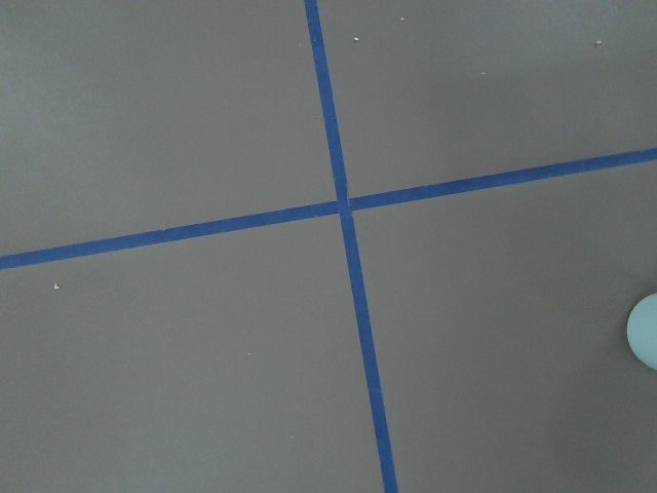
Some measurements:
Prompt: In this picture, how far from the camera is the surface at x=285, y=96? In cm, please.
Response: 36.7 cm

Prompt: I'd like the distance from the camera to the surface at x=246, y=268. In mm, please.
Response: 360 mm

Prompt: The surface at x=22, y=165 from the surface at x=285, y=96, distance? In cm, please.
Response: 20.8 cm

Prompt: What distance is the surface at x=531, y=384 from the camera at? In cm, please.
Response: 35.7 cm

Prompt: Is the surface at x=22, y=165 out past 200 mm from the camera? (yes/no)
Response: yes

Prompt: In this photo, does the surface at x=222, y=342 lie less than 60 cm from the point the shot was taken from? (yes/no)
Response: yes

